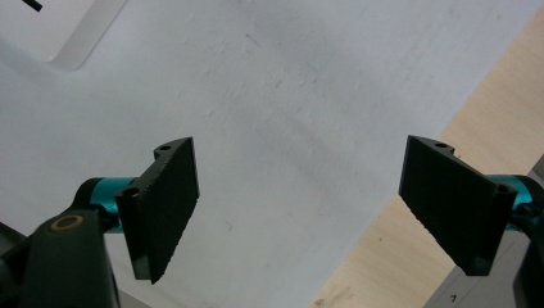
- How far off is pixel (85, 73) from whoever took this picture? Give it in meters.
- Estimated at 0.214m.
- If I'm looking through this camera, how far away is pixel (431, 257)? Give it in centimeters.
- Looks like 28.1cm.
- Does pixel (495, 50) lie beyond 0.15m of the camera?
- Yes.
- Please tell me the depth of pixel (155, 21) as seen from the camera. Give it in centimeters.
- About 21.5cm.
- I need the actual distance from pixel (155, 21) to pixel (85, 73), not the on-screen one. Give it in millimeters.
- About 68mm apart.
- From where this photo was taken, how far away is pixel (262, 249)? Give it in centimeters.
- About 24.7cm from the camera.
